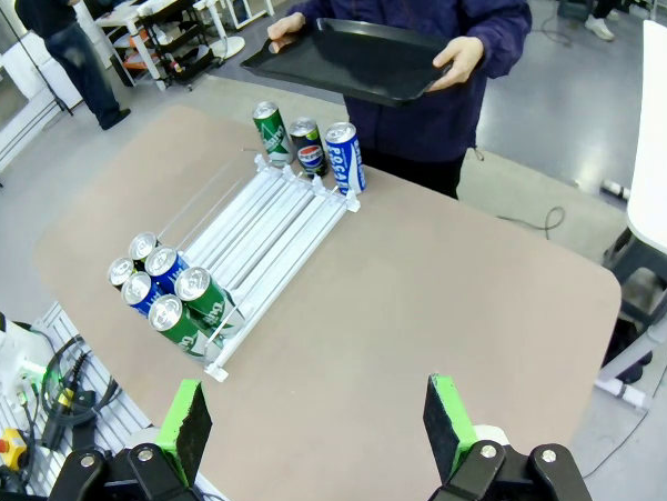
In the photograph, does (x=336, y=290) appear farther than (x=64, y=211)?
No

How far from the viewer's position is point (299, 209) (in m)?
0.722

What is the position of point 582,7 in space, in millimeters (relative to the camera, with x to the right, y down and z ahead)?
(2327, -2281, 2751)

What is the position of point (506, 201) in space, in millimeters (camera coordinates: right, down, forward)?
(798, -227, 1735)

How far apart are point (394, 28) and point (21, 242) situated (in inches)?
114.52

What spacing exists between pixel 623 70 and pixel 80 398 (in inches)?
135.55

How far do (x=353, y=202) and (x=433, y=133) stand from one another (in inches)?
10.69

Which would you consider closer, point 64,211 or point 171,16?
point 64,211

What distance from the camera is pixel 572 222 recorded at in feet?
5.280

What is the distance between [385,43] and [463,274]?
0.446 meters

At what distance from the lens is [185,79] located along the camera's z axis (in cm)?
271.7

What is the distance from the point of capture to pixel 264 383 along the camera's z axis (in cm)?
55.9

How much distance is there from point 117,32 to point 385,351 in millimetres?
3771

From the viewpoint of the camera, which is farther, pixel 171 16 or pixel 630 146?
pixel 171 16

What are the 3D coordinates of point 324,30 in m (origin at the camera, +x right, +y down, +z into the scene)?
(-0.017, -0.471, 0.776)

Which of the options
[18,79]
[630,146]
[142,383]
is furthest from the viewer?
[18,79]

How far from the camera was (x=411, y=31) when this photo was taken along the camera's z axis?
0.649 meters

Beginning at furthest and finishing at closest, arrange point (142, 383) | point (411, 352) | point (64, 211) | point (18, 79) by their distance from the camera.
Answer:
point (18, 79) > point (64, 211) > point (142, 383) > point (411, 352)

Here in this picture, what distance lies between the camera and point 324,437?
50.1cm

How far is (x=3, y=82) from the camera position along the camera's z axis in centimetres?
265.4

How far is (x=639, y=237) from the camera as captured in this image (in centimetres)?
58.3

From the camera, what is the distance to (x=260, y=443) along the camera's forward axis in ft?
1.673

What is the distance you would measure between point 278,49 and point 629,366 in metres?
1.451
